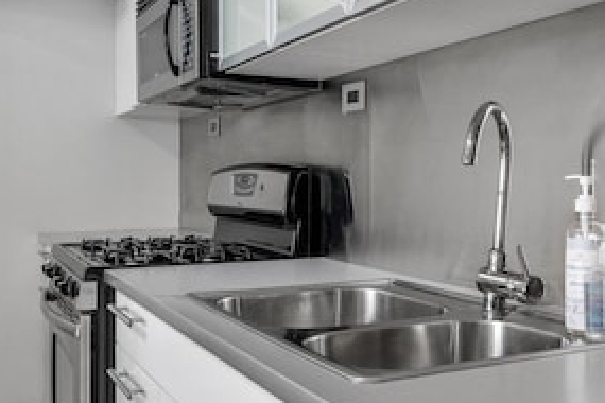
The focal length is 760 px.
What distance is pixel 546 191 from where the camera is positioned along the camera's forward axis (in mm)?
1441

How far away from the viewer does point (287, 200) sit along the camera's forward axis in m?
2.24

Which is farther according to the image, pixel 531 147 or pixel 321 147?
pixel 321 147

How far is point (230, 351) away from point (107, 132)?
2.57 m

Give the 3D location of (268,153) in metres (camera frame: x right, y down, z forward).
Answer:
(-0.12, -0.17, 2.69)

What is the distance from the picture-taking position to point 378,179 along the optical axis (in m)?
2.02

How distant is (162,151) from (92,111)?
370 millimetres

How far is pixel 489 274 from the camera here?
1381 mm

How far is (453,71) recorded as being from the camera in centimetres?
171

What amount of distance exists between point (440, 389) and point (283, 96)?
67.5 inches

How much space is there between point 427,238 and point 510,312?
464 millimetres

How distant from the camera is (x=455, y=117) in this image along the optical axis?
5.60ft

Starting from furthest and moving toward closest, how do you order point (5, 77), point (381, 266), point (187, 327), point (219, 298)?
point (5, 77) > point (381, 266) > point (219, 298) > point (187, 327)

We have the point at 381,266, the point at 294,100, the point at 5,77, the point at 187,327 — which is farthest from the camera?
the point at 5,77

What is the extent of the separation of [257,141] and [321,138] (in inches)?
19.7

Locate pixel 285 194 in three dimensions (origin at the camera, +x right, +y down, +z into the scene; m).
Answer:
(-0.05, -0.03, 2.25)

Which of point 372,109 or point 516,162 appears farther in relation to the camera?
point 372,109

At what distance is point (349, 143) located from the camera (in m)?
2.17

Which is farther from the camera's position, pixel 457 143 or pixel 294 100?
pixel 294 100

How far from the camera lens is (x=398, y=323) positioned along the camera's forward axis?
134 centimetres

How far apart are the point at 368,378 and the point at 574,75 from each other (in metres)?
0.75

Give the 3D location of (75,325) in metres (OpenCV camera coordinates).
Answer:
(-0.61, 0.33, 2.15)

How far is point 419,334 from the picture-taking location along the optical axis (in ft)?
4.48
